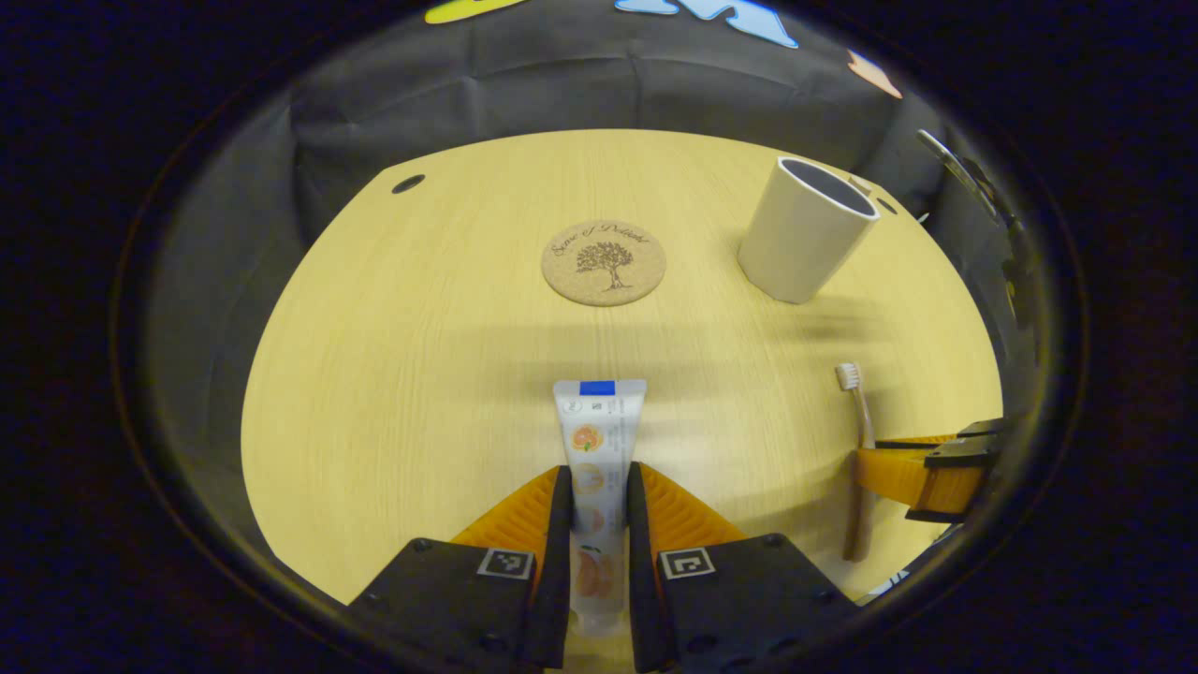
**Question:** Which half of the photo should I crop off to remove the white cup, left or right?
**Answer:** right

**Question:** In an upside-down mirrored copy of this picture, flipped only top to bottom, which half holds the white cup: left or right?
**Answer:** right

